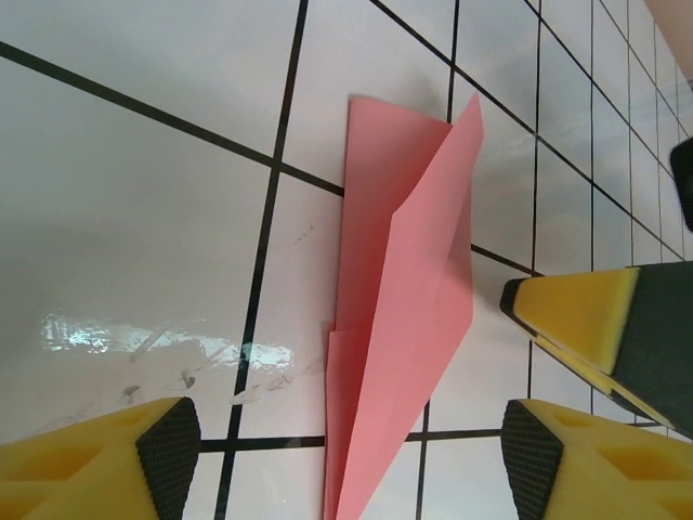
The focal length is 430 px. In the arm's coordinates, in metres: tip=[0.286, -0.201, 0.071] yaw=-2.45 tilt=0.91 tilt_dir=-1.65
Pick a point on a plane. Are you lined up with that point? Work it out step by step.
Plane: at (412, 281)
Spot straight below the gripper: (221, 385)
Error right in the image ≈ 0.070 m
Error up in the image ≈ 0.037 m
Image right, in the arm's axes = (cos(yaw), sin(yaw)) = (cos(-2.45), sin(-2.45)) = (-0.770, -0.638)
Image up, in the arm's axes = (-sin(yaw), cos(yaw)) = (0.638, -0.770)
Move = error right × image right + error up × image up = 0.070 × (-0.770, -0.638) + 0.037 × (0.638, -0.770) = (-0.030, -0.073) m
Target = tip + move = (0.286, -0.201) + (-0.030, -0.073) = (0.256, -0.274) m
Distance to move = √((-0.030)² + (-0.073)²) = 0.079 m
Lined up (within 0.02 m)? 0.079 ≥ 0.02, so no
